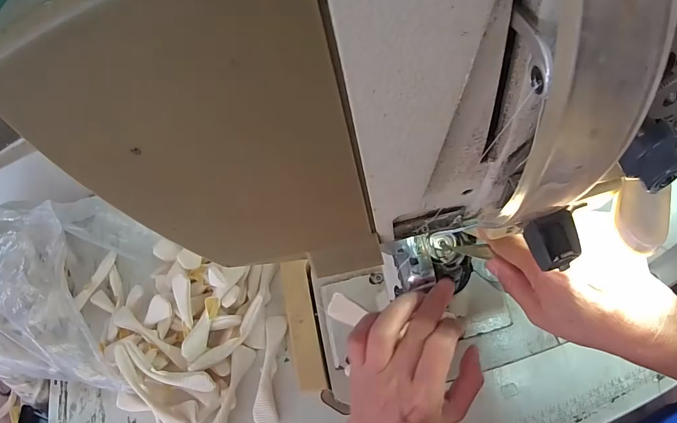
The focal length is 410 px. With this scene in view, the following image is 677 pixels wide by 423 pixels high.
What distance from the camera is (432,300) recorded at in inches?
10.38

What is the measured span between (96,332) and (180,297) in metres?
0.19

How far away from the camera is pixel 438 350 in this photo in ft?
0.76

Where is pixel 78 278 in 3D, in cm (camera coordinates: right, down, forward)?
(-40.5, 10.6, 53.7)

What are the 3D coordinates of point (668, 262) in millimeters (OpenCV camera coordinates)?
(420, 71, 395)

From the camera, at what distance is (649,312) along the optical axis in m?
0.18

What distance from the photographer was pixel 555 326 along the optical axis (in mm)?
209

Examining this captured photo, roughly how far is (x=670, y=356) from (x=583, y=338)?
0.06 metres

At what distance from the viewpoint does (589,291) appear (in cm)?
19.1

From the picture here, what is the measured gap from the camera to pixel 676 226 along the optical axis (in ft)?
0.98

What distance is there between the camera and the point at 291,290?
478mm

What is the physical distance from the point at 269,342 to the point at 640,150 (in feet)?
1.38

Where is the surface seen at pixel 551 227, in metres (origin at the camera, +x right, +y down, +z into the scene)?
(0.082, 0.007, 0.143)

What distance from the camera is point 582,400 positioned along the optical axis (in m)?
0.34

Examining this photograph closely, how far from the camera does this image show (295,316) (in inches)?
18.09

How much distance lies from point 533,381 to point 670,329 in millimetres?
234
